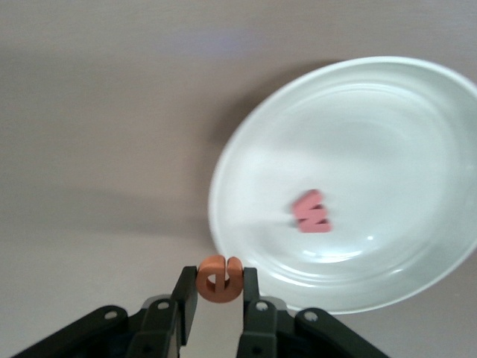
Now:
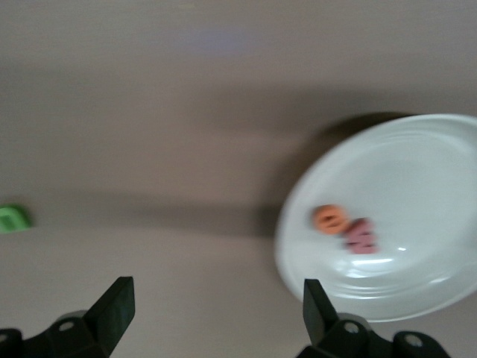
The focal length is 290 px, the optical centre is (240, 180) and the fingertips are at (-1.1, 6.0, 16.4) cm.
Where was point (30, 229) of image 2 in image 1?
out of view
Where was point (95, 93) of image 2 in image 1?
out of view
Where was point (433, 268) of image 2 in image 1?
[394, 256]
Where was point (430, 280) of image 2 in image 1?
[390, 269]
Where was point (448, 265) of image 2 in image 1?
[409, 253]
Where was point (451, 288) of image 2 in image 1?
[408, 280]
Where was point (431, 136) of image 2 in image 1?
[387, 91]
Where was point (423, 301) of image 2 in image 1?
[381, 293]
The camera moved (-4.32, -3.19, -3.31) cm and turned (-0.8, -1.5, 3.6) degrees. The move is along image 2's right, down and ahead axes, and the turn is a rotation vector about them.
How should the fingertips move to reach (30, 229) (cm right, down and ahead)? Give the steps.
Match in image 1: out of view, so can't triangulate
Estimated depth: about 25.1 cm
Right of the camera: about -18.5 cm
Down from the camera: about 4.4 cm
From the fingertips = (right, down, depth) - fingertips = (-18.5, 4.4, 25.1) - (-1.1, 6.0, 16.4) = (-17.4, -1.6, 8.7) cm
Between the fingers? no
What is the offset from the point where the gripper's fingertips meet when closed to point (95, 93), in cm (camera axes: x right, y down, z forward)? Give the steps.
Match in image 1: out of view, so can't triangulate
Estimated depth: about 20.3 cm
Right of the camera = (x - centre x) * depth / focal length = (95 - 240) * 20.3 / 290 = -10.2 cm
Down from the camera = (y - centre y) * depth / focal length = (93 - 180) * 20.3 / 290 = -6.1 cm
From the fingertips = (right, down, depth) - fingertips = (-10.2, -6.1, 20.3) - (-1.1, 6.0, 16.4) = (-9.1, -12.1, 3.9) cm
Between the fingers? no
